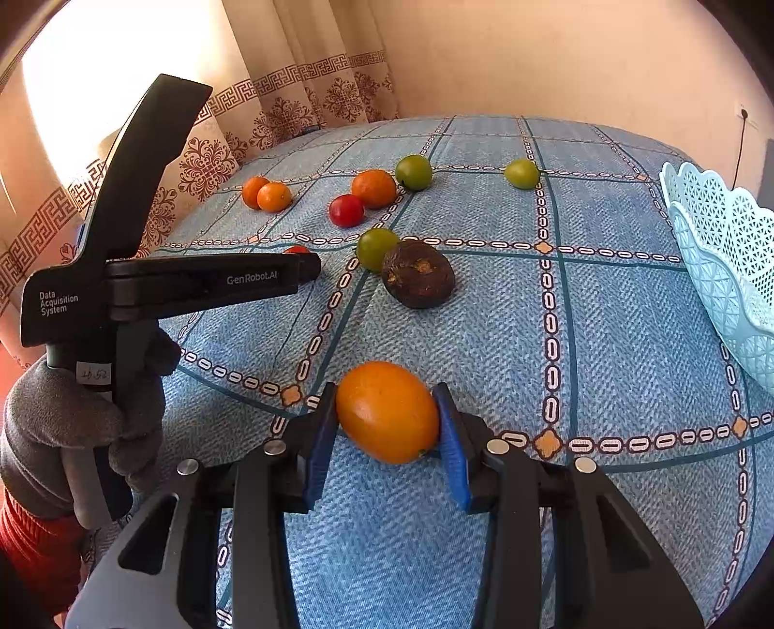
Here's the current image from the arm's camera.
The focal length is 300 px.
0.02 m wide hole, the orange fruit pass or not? No.
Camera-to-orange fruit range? 0.100 m.
